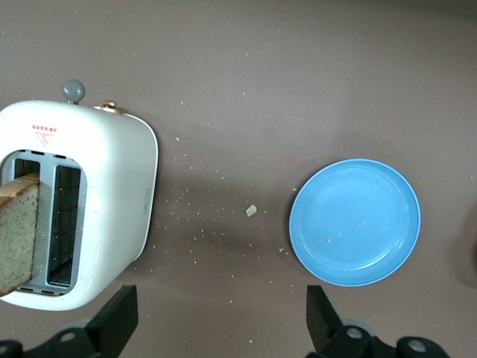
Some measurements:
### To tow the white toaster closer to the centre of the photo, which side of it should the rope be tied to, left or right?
Right

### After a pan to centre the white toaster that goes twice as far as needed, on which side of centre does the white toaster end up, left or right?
Right

